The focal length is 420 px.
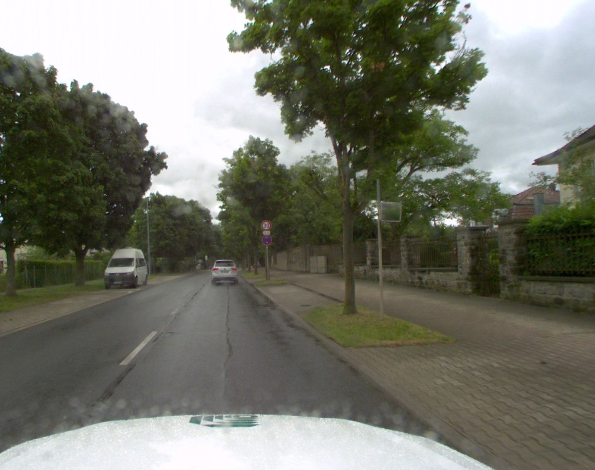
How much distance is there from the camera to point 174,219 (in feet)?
169

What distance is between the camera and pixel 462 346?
6.94 m

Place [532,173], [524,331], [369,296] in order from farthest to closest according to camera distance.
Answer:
[369,296]
[532,173]
[524,331]

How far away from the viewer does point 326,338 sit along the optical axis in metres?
7.99

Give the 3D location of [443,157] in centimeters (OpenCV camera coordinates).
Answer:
(868, -471, 2864)

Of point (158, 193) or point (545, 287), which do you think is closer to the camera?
point (545, 287)

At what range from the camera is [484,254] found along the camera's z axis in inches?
534

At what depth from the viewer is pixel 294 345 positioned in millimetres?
7461

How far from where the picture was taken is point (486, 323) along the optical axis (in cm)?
877

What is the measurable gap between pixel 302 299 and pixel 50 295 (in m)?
12.1

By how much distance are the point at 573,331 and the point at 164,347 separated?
685 cm

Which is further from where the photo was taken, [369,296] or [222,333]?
[369,296]

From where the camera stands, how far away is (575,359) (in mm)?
6085

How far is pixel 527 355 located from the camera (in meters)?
6.32

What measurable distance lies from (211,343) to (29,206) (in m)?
12.5

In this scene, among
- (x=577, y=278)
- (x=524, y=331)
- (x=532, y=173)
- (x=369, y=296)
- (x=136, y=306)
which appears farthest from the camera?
(x=369, y=296)

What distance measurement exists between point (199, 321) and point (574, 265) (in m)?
8.43

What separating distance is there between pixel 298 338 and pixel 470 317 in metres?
3.77

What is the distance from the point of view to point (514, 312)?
9.87 metres

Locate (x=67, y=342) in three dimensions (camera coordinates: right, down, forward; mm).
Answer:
(-4382, 2014, 7174)

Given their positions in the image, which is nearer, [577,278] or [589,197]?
[577,278]

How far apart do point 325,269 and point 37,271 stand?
73.7 ft

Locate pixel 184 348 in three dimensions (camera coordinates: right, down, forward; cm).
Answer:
(-200, 194, 694)
